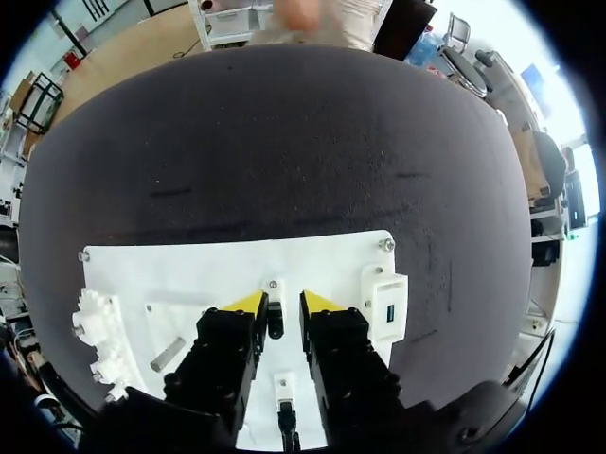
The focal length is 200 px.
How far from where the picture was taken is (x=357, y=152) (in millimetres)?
153

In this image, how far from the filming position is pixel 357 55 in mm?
170

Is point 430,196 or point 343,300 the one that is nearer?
point 343,300

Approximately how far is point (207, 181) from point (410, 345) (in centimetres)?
23.1

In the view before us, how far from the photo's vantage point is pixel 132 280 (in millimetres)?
120

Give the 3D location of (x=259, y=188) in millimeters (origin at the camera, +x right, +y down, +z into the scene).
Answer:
(-23, -24, 144)

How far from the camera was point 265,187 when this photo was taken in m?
0.144

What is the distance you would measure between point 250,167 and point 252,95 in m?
0.074

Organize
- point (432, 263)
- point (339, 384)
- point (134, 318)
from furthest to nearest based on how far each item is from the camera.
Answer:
1. point (432, 263)
2. point (134, 318)
3. point (339, 384)

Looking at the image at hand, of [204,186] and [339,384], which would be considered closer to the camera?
[339,384]

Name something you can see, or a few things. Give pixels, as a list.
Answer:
- small black plug (276,323)

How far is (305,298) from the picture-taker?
0.100m

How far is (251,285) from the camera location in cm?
12.9

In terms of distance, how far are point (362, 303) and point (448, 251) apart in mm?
110

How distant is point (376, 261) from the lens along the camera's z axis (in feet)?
0.442

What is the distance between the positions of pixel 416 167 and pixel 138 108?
292mm

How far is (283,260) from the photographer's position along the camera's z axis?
13.2 centimetres

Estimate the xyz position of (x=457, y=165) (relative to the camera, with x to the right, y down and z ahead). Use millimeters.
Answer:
(188, -64, 163)
